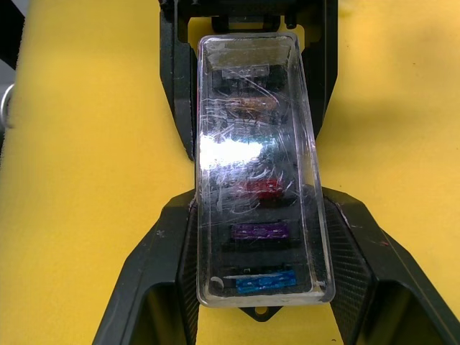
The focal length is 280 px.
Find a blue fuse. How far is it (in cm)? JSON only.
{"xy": [284, 278], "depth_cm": 8.3}
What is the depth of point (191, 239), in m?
0.073
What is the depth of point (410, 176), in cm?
13.0
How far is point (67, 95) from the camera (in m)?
0.146
